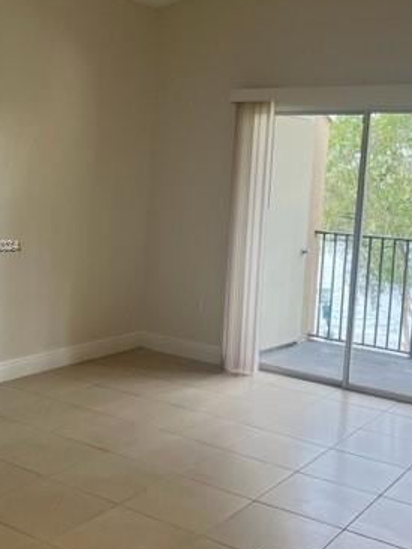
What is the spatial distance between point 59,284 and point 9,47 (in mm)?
1692

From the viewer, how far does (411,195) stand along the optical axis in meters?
4.94

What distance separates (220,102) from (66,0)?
4.45 feet

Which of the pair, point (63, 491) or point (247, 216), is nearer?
point (63, 491)

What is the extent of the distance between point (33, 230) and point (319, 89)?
2.24 metres

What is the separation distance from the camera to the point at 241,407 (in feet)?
15.1

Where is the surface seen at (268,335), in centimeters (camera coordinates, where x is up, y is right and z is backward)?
(-51, 53, -596)

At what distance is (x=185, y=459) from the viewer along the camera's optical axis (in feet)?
12.1

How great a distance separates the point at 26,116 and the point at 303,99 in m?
1.93

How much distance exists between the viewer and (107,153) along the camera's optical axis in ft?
17.8

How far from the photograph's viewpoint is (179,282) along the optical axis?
19.0ft

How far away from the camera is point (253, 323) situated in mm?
5351

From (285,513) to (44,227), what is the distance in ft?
9.01

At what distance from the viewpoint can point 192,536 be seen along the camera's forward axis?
2897mm

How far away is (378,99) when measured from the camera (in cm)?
470

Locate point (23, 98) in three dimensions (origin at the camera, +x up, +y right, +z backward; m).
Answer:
(1.17, -1.22, -4.65)

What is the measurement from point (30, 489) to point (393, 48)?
139 inches

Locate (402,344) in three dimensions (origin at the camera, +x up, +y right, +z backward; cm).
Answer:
(-55, 156, -563)

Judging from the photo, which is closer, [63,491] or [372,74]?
[63,491]

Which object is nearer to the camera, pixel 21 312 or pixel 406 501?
pixel 406 501

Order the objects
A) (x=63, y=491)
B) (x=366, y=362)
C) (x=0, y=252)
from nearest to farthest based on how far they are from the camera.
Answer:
(x=63, y=491) → (x=0, y=252) → (x=366, y=362)

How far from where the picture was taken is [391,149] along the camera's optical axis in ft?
16.2

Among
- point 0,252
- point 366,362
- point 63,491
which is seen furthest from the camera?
point 366,362
